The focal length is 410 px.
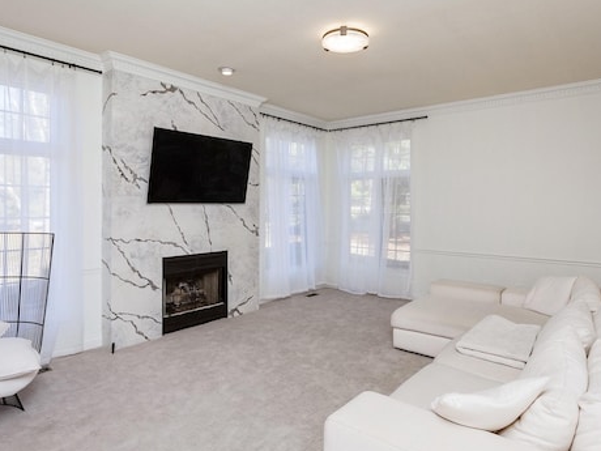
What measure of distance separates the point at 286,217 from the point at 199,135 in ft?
6.35

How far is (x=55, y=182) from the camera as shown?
347 cm

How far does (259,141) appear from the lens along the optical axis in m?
5.33

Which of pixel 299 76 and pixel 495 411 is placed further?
pixel 299 76

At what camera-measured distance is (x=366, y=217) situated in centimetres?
625

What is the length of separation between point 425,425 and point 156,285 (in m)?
3.27

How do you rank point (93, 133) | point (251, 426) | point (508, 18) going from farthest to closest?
point (93, 133) → point (508, 18) → point (251, 426)

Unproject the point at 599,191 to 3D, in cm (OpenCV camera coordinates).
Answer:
(316, -36, 452)

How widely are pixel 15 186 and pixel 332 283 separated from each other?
4.70m

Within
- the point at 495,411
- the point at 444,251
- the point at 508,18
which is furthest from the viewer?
the point at 444,251

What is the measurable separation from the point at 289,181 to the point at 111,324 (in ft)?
10.3

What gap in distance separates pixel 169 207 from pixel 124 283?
0.89m

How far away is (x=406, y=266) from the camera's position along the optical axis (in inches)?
232

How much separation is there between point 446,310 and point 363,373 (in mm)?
1014

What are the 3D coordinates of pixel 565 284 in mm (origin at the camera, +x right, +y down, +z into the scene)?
(2320, 519, 3731)

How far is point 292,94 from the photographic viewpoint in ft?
16.5

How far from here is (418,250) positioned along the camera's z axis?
5792 mm

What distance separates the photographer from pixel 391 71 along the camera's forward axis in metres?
4.13

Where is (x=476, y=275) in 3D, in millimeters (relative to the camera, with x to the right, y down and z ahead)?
(2221, 632, 5339)

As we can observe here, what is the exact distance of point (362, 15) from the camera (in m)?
2.93

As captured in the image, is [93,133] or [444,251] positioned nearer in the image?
[93,133]

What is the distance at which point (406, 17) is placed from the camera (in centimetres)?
297

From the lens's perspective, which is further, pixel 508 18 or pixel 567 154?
pixel 567 154
